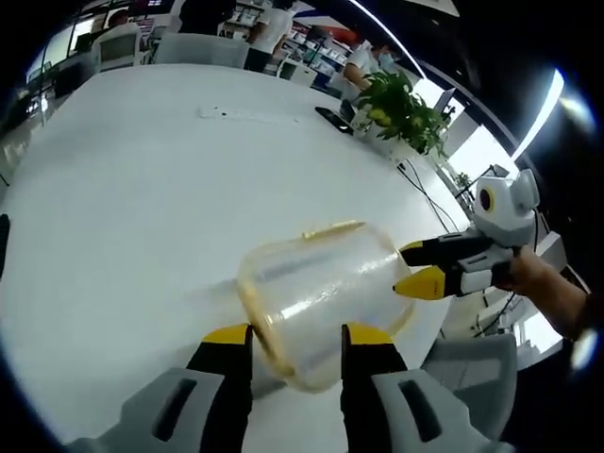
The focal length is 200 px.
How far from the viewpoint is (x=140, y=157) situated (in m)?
0.197

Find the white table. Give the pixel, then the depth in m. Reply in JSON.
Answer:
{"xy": [142, 189], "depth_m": 0.178}

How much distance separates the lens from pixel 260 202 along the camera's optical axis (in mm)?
254

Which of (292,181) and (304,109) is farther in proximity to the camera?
(304,109)

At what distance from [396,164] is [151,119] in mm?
758

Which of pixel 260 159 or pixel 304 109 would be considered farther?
pixel 304 109

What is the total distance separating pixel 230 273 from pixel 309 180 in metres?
0.214

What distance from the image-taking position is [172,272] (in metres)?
0.155

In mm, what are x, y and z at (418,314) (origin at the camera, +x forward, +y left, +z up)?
(280, -206, -141)

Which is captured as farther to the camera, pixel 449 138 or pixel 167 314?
pixel 449 138

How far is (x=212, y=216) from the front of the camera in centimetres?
20.9

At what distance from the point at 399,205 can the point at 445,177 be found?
3.104 meters

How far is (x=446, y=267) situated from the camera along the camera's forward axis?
0.140 m

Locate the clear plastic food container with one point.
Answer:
(322,300)

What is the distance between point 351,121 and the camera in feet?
2.306

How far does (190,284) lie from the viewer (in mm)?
158

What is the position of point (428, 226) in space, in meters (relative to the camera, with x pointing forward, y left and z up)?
(0.527, -0.402, 0.023)

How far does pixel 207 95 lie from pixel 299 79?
2930mm

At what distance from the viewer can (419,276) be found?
5.83 inches
